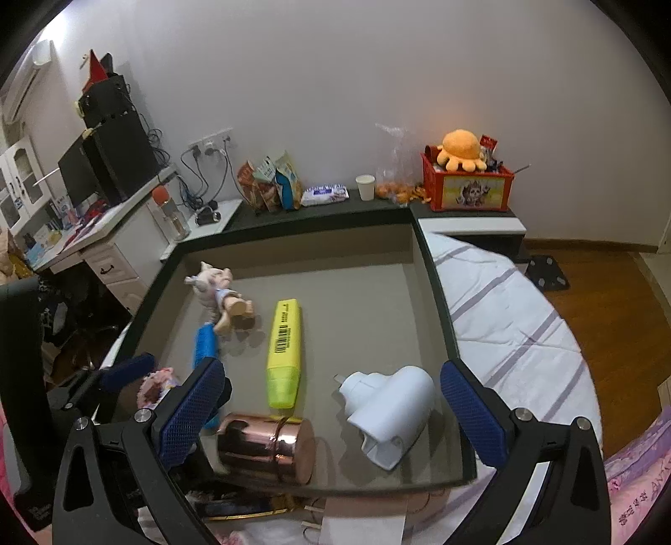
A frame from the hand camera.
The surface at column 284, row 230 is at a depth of 26.9 cm.
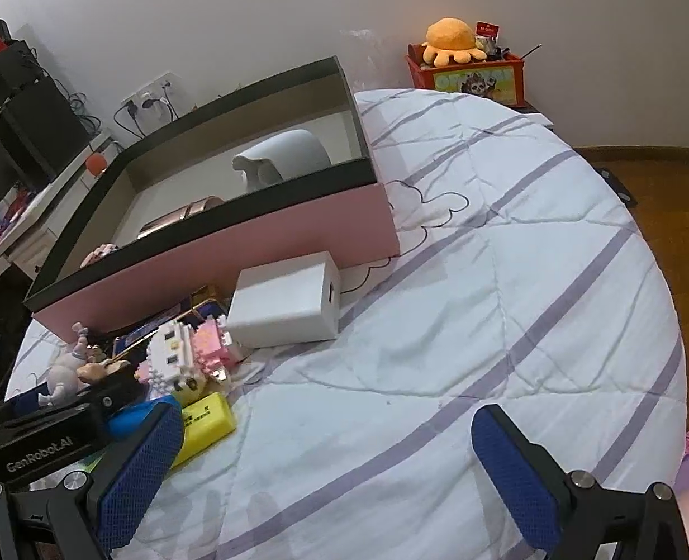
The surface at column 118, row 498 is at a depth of 5.8 cm.
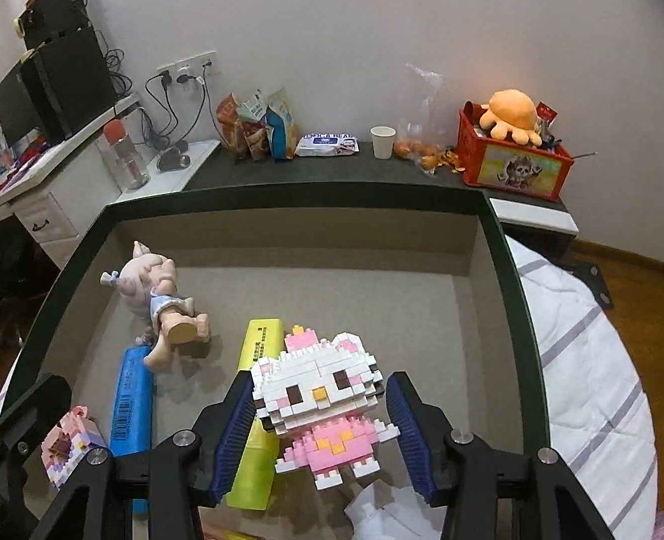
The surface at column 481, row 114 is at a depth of 75.7 cm.
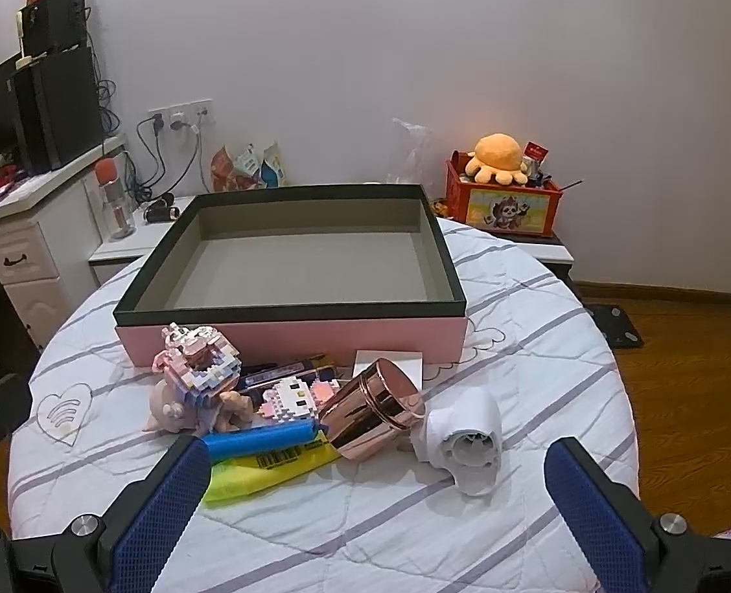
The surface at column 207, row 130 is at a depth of 120.3 cm.
